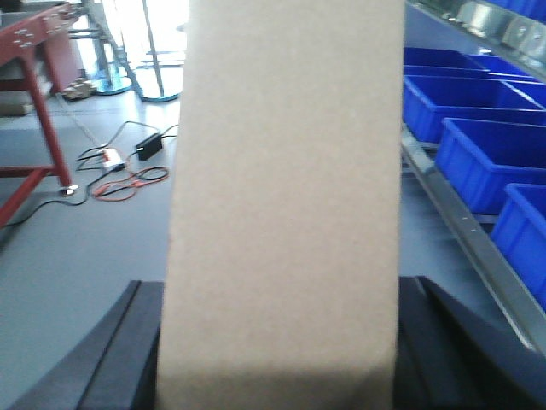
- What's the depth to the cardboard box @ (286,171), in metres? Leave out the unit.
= 0.081
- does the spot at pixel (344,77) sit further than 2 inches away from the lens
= yes
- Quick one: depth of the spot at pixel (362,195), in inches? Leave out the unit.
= 3.2
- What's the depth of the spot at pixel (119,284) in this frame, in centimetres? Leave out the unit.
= 155.6
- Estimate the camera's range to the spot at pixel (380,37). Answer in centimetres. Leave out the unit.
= 8.7
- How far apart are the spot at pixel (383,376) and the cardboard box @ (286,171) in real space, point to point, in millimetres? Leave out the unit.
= 41
